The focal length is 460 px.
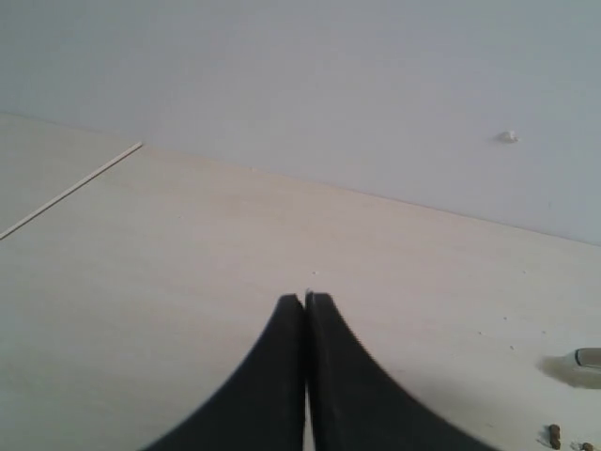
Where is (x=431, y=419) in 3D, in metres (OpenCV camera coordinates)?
(0.018, 0.030, 0.065)

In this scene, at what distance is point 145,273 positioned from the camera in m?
0.455

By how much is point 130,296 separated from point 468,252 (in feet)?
1.325

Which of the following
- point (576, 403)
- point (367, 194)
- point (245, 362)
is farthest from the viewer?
point (367, 194)

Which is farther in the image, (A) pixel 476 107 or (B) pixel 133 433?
(A) pixel 476 107

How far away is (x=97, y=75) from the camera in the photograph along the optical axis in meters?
0.668

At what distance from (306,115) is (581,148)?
1.175 feet

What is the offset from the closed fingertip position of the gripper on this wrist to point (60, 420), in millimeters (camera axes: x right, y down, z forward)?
(-160, 112, 191)

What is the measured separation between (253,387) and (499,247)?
0.603 m

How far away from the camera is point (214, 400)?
0.072 metres

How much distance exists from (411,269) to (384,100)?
22.7 centimetres

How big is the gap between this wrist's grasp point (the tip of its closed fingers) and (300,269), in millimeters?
383

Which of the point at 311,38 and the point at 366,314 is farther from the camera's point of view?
the point at 311,38

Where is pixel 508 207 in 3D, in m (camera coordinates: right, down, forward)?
(0.297, 0.004, 0.658)

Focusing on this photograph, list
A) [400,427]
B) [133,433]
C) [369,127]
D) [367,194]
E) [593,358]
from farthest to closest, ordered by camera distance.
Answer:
1. [367,194]
2. [369,127]
3. [593,358]
4. [133,433]
5. [400,427]

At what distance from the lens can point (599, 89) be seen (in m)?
0.559

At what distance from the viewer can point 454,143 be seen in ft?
2.051

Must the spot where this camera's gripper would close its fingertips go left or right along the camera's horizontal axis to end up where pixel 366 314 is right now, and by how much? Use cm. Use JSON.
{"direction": "right", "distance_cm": 6.5}

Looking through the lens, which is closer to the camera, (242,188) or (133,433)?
(133,433)

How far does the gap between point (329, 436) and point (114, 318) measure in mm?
377

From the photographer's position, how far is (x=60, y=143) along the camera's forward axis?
682 millimetres

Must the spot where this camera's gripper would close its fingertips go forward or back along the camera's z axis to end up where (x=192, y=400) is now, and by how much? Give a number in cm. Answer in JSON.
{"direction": "forward", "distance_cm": 21.9}

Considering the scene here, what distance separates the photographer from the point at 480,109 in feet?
1.955

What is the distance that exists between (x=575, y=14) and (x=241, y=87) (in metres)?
0.407

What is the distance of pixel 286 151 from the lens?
677 millimetres

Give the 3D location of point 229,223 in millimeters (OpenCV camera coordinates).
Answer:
(-84, 22, 561)

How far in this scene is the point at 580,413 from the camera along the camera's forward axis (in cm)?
38.5
